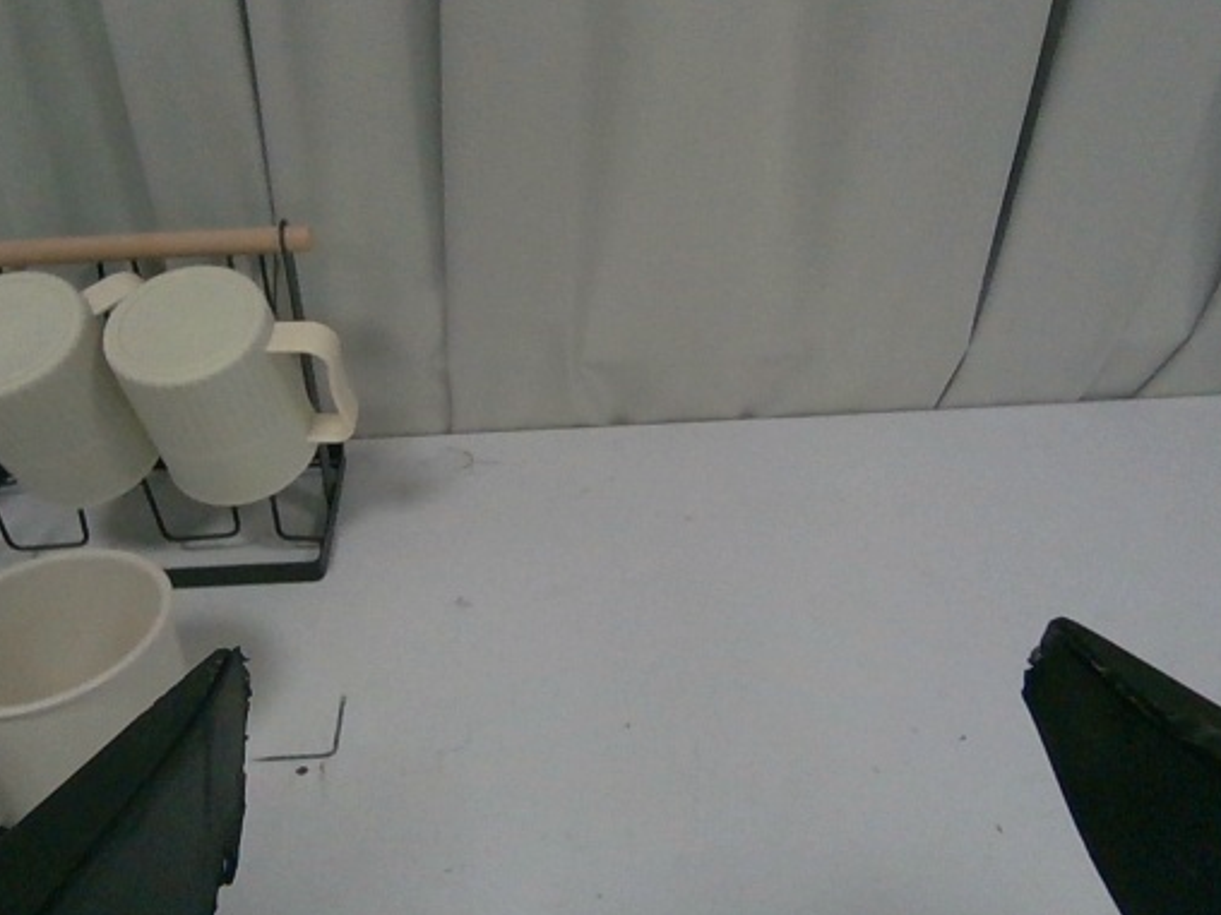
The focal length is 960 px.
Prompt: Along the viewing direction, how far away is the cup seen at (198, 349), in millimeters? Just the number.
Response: 421

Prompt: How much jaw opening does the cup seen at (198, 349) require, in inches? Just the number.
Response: 3.7

